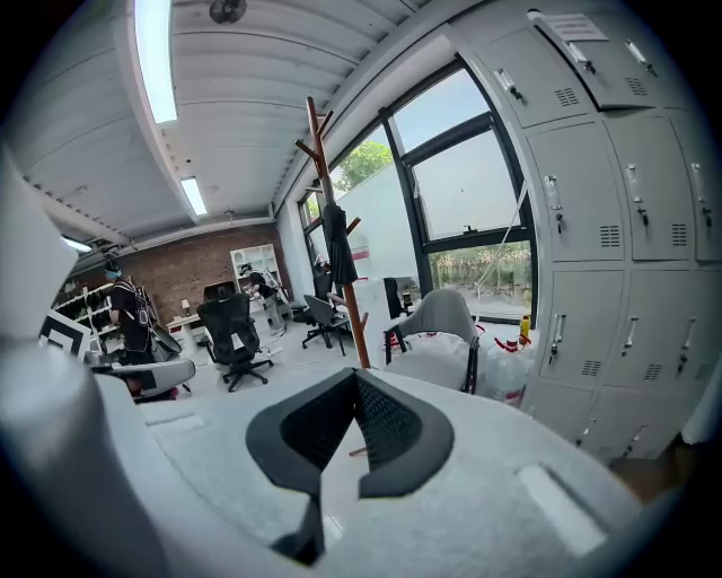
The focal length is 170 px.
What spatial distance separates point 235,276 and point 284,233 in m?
1.535

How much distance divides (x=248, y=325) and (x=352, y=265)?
1.683m

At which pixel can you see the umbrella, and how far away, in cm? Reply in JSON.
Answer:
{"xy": [335, 243], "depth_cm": 44.8}

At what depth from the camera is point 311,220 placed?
324.3cm

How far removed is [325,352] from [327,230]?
6.327 ft

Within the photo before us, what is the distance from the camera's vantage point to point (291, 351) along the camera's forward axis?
2.239 meters

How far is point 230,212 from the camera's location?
8.684 feet

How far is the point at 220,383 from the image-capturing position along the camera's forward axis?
1610 millimetres

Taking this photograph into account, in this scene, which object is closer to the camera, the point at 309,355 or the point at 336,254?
the point at 336,254

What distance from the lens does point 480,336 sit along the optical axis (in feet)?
2.996

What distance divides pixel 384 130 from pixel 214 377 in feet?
11.963

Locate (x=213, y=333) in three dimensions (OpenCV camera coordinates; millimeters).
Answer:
(-1387, 459, 1335)

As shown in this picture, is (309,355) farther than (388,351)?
Yes

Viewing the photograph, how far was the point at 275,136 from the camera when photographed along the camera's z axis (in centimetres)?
163.0

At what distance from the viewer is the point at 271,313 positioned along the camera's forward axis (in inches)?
122.33

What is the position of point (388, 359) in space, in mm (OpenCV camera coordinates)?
(190, 446, 980)

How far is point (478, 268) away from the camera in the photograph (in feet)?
3.949
